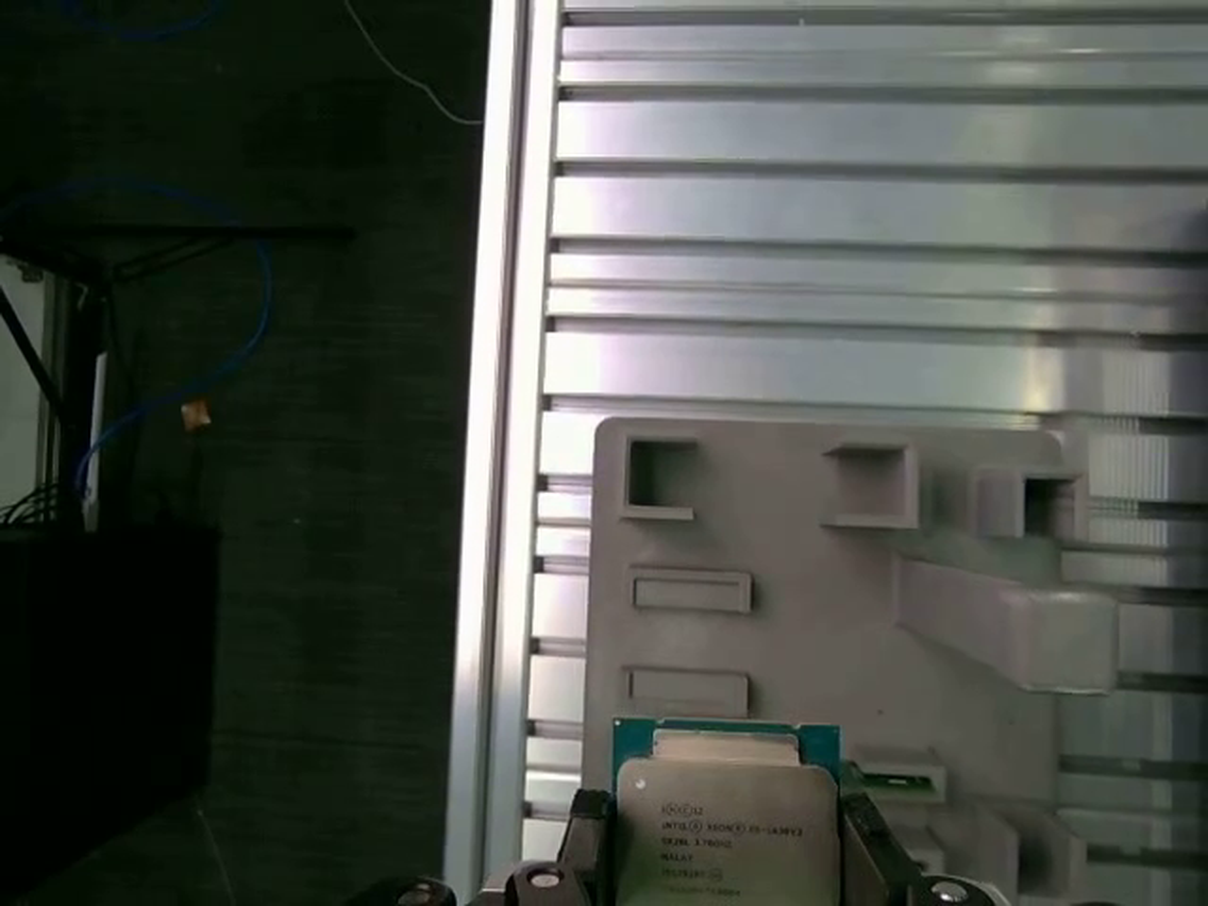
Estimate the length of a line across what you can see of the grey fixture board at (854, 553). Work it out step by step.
Physical span ≈ 14.7 cm
Edge pixels: (848, 747), (858, 428)
Span in the image = √((858 − 848)² + (747 − 428)²) = 319 px
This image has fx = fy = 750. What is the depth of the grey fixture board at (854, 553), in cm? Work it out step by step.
Distance = focal length × physical span ÷ span in the image = 750 × 14.7 ÷ 319 = 34.6 cm
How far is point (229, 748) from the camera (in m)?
1.175
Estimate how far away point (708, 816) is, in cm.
12.7
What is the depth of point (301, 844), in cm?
115.4
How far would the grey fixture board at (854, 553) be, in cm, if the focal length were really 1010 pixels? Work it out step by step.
Distance = focal length × physical span ÷ span in the image = 1010 × 14.7 ÷ 319 = 46.5 cm
